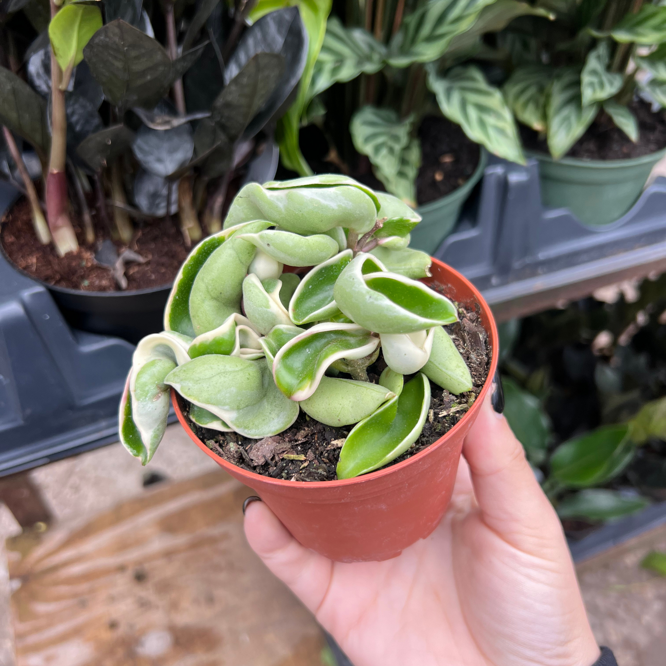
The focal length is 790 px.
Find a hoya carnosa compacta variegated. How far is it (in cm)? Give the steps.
Pixel: (301, 326)
Edge pixels: (128, 380), (432, 289)
Apparent span = sqrt((432 - 128)**2 + (380 - 289)**2) = 317 px
Real span ~ 9.1 cm
Depth = focal length * real span / apparent span = 790 * 9.1 / 317 = 22.7 cm
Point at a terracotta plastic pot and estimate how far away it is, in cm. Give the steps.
Pixel: (381, 491)
Edge pixels: (304, 544), (496, 360)
Apparent span = sqrt((496 - 304)**2 + (544 - 360)**2) = 266 px
Real span ~ 8.7 cm
Depth = focal length * real span / apparent span = 790 * 8.7 / 266 = 25.8 cm
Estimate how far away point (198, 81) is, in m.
0.327
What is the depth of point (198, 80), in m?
0.327
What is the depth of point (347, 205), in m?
0.215
